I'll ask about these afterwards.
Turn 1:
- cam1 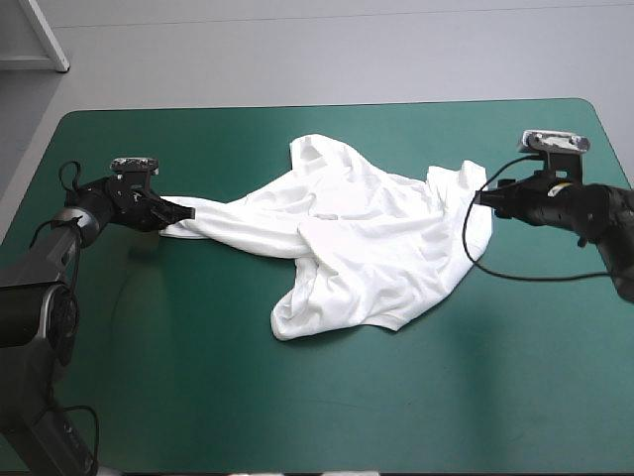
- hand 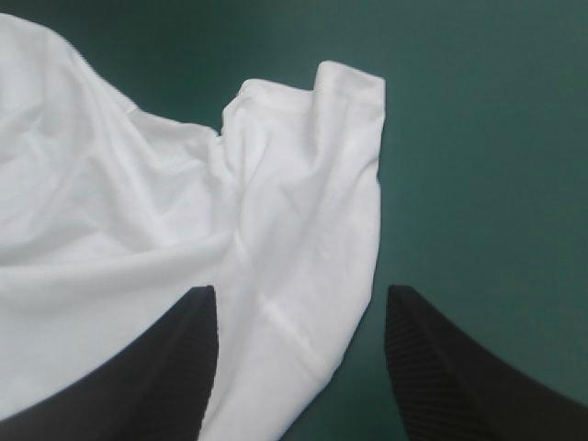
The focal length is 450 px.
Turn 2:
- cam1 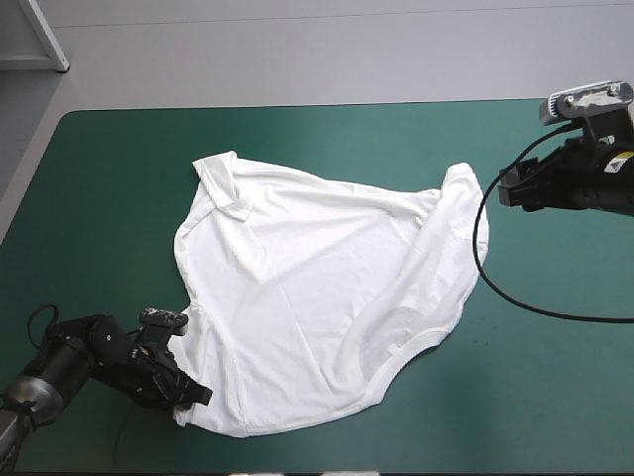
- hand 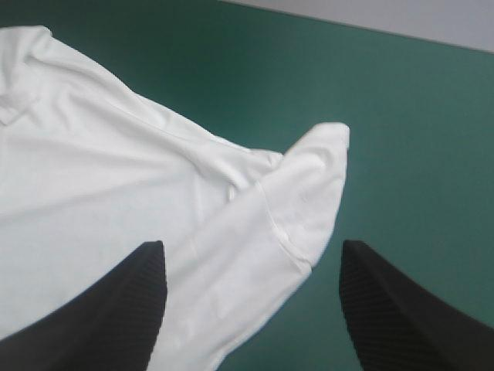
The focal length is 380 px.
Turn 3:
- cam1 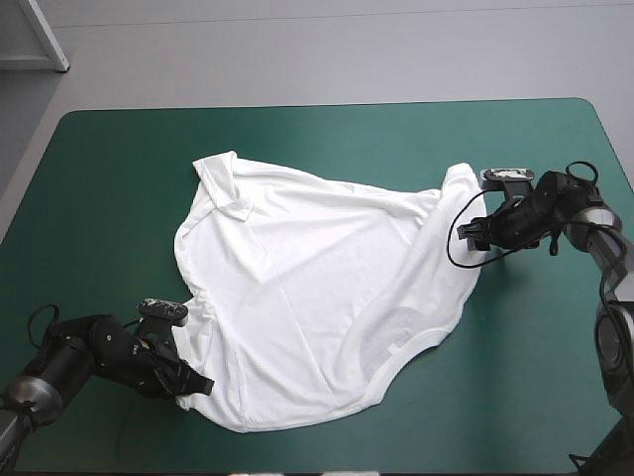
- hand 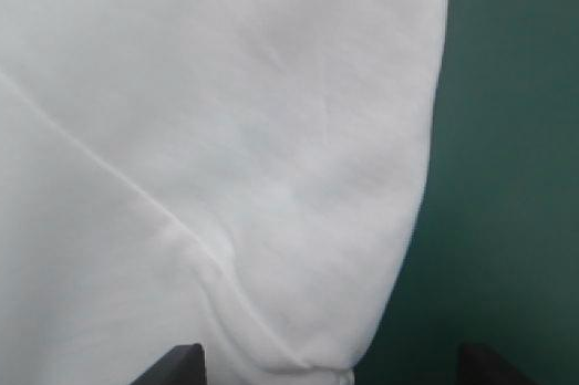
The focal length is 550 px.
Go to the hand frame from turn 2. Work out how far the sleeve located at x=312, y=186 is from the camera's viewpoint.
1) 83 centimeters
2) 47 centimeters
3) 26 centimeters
2)

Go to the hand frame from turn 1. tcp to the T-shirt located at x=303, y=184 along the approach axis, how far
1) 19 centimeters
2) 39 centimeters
1)

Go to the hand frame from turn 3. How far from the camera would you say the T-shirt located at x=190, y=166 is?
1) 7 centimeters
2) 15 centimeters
2)

